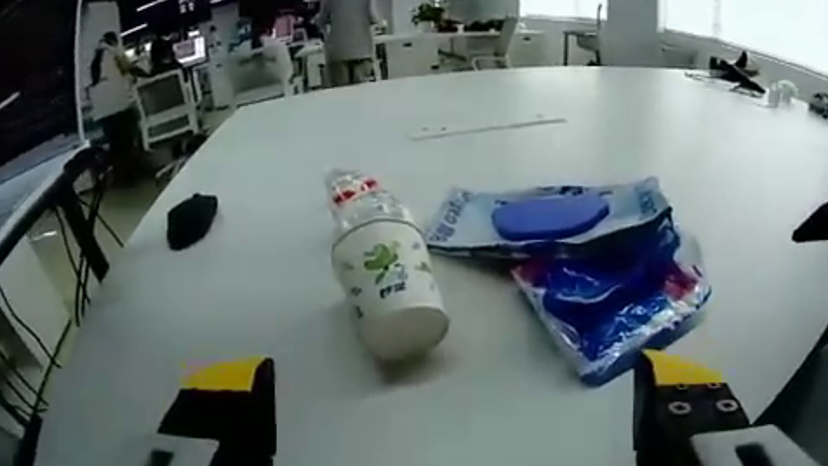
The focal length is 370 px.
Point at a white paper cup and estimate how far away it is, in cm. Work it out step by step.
Position in the image: (380, 261)
Edge pixels: (352, 302), (432, 275)
Span in pixels = sqrt((432 - 352)**2 + (302 - 275)**2) = 84 px
True span ~ 5.2 cm
Depth = focal length * true span / span in pixels = 370 * 5.2 / 84 = 22.9 cm
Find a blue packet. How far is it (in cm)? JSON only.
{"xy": [611, 301], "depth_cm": 22.5}
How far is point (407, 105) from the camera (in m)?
0.798
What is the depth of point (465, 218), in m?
0.348
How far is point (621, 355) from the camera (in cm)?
20.3
